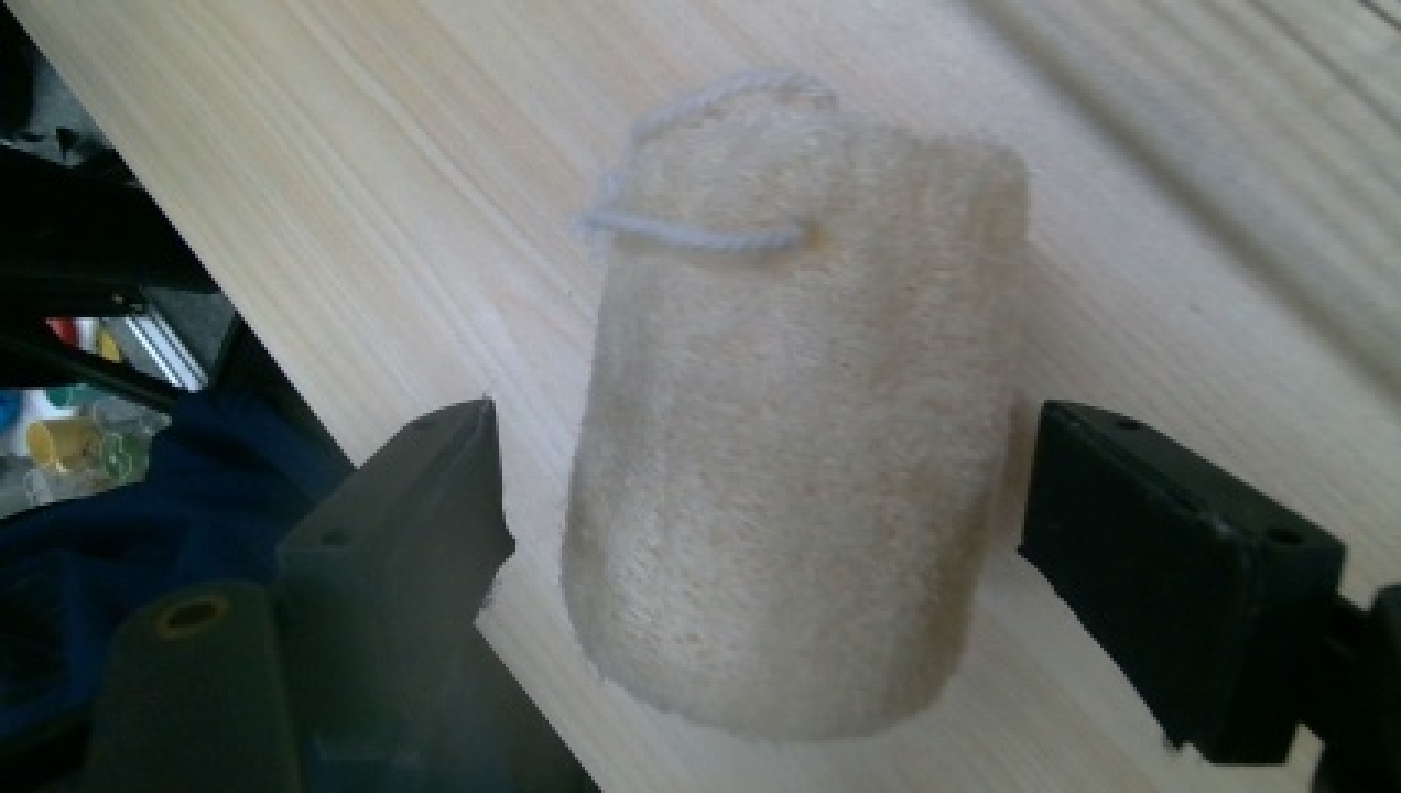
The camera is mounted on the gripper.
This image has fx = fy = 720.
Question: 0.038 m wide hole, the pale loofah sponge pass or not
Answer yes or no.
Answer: no

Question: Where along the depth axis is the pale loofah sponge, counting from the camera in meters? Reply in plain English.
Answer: Depth: 0.087 m.

